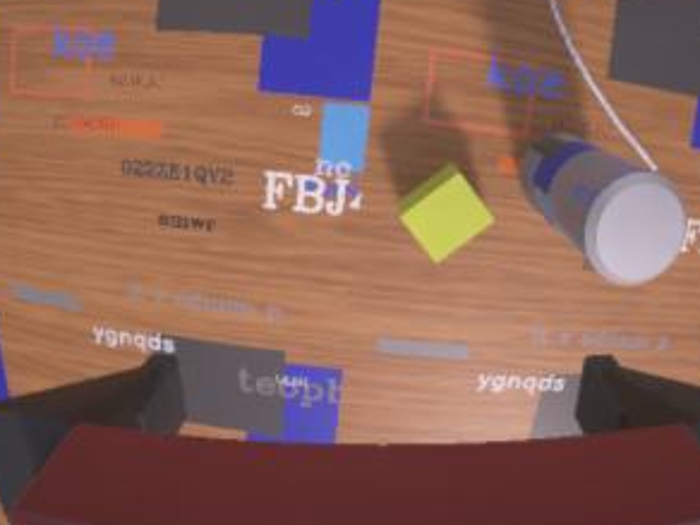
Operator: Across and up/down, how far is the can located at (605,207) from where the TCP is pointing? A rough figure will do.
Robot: That's 10 cm to the right and 3 cm up.
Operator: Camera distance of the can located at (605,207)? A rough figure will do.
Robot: 23 cm.
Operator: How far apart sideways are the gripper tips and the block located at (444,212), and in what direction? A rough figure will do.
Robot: About 4 cm to the right.
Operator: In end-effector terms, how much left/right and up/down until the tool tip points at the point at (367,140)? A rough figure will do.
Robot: I'd say 1 cm to the left and 4 cm up.
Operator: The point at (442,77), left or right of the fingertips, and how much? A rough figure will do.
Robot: Just about 4 cm to the right.
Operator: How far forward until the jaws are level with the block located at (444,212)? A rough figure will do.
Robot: 20 cm more.
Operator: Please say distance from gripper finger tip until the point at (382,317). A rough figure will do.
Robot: 25 cm, roughly.
